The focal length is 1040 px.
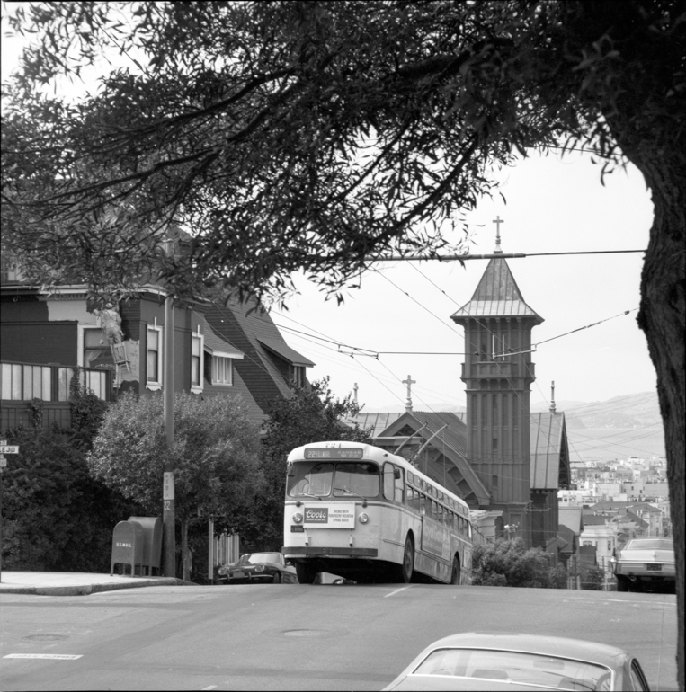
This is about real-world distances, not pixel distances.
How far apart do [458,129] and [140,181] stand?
245 centimetres

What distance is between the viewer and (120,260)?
8016mm

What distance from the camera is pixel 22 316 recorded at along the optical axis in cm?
3456

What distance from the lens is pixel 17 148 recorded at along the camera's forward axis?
21.8 ft

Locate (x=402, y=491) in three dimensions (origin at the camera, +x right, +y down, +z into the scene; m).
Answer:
(1.34, 3.27, 23.31)

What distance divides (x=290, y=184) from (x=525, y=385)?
73.4 metres

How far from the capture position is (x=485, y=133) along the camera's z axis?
691 centimetres

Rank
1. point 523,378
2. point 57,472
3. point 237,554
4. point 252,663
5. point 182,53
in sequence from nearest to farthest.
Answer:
point 182,53
point 252,663
point 57,472
point 237,554
point 523,378

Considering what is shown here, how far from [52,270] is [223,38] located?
223 centimetres

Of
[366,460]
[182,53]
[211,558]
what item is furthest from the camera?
[211,558]

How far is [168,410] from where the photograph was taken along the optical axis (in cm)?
2570

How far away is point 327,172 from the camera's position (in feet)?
25.9

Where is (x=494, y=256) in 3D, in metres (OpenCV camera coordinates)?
(2.63, -1.56, 18.02)

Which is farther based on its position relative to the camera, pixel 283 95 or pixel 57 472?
pixel 57 472

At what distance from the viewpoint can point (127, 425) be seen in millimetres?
26891

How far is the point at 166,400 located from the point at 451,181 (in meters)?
18.5

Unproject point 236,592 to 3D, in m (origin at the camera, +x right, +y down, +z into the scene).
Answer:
(-2.01, 4.67, 19.61)

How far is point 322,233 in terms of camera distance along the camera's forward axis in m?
7.55

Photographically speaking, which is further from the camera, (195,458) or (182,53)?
(195,458)

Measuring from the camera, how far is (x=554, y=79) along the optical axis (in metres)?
6.22

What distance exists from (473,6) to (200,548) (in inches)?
1256

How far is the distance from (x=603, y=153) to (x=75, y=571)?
2474 centimetres

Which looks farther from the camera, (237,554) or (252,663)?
(237,554)
